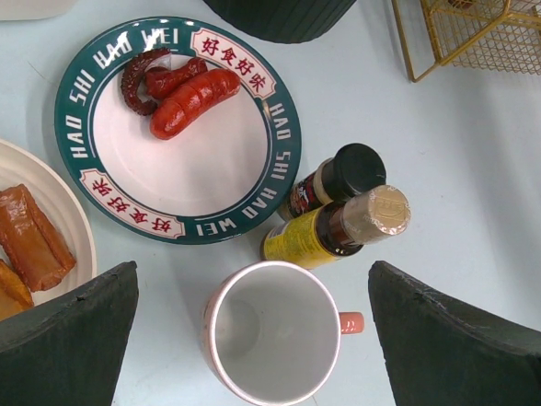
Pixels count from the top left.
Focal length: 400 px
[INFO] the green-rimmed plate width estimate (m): 0.198
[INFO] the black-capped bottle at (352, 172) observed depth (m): 0.265
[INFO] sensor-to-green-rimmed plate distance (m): 0.329
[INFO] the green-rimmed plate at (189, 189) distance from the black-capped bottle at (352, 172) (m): 0.136
